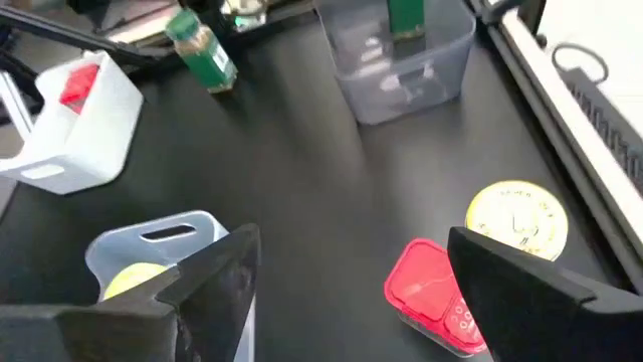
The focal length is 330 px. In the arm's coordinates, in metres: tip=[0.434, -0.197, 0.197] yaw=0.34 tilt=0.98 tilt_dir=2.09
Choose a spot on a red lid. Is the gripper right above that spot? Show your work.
Red lid: pixel (420, 287)
Going straight down, the gripper lands at: (399, 334)
Offset right in the image ≈ 0.021 m
Offset up in the image ≈ 0.014 m
Image right, in the arm's axes = (cos(yaw), sin(yaw)) = (cos(0.34), sin(0.34)) = (0.943, 0.333)
Image up, in the arm's axes = (-sin(yaw), cos(yaw)) = (-0.333, 0.943)
Move = offset right · image right + offset up · image up = 0.021 · (0.943, 0.333) + 0.014 · (-0.333, 0.943) = (0.015, 0.020) m
New position = tip + move = (0.434, -0.197) + (0.015, 0.020) = (0.449, -0.177) m
Distance to move = √(0.015² + 0.020²) = 0.025 m
Lined up (within 0.02 m)? 0.025 ≥ 0.02, so no
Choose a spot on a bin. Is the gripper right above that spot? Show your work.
Bin: pixel (400, 75)
Going straight down, the gripper lands at: (399, 334)
Offset right in the image ≈ 0.034 m
Offset up in the image ≈ 0.220 m
Image right, in the arm's axes = (cos(yaw), sin(yaw)) = (cos(0.34), sin(0.34)) = (0.943, 0.333)
Image up, in the arm's axes = (-sin(yaw), cos(yaw)) = (-0.333, 0.943)
Move = offset right · image right + offset up · image up = 0.034 · (0.943, 0.333) + 0.220 · (-0.333, 0.943) = (-0.041, 0.219) m
New position = tip + move = (0.434, -0.197) + (-0.041, 0.219) = (0.393, 0.022) m
Distance to move = √((-0.041)² + 0.219²) = 0.223 m
Lined up (within 0.02 m)? 0.223 ≥ 0.02, so no
